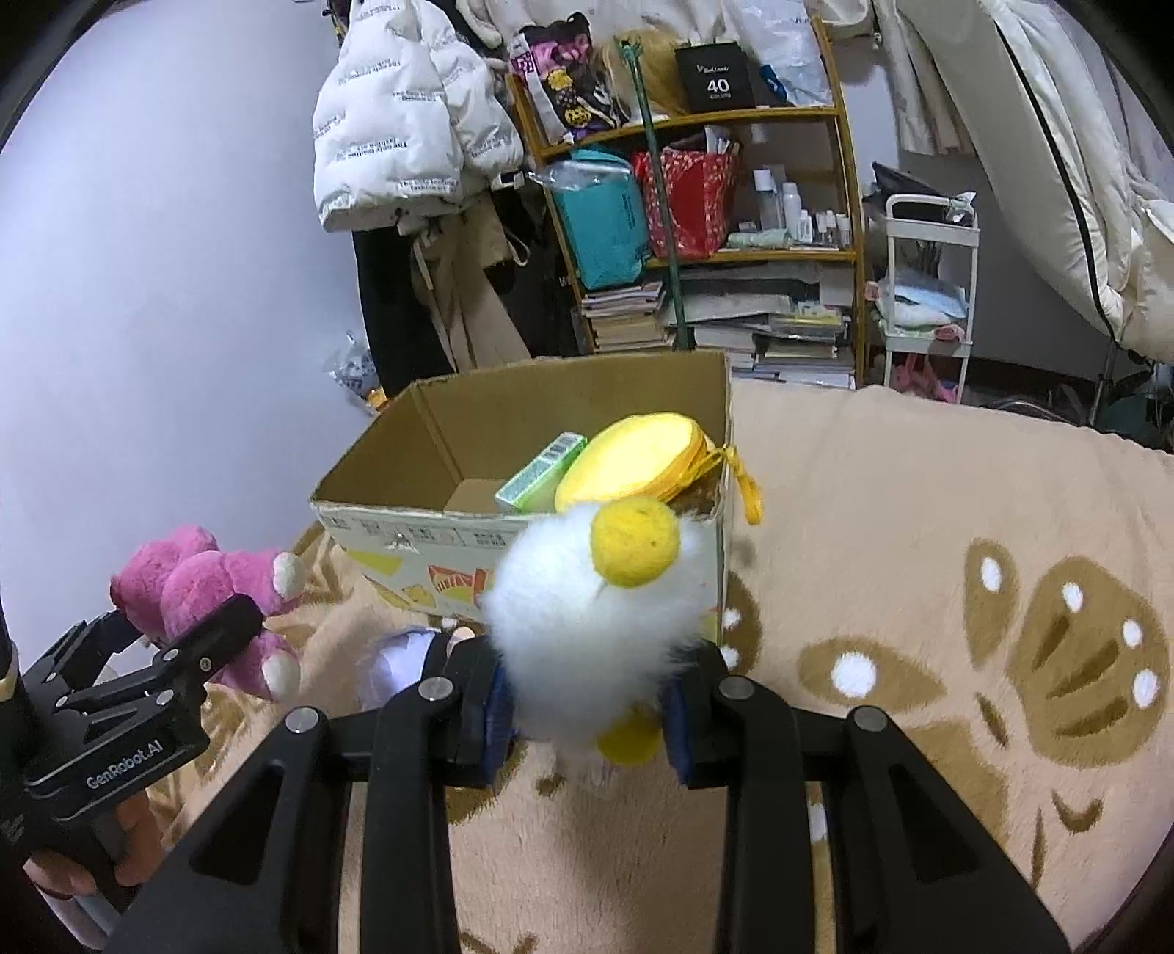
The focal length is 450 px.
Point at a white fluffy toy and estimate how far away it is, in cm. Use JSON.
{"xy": [596, 601], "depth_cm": 8.1}
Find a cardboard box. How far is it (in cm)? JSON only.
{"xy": [434, 548], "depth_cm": 22.8}
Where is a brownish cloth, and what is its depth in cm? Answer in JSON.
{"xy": [963, 571], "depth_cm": 21.5}
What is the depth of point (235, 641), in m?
0.12
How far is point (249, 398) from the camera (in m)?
0.90
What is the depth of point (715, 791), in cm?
17.8
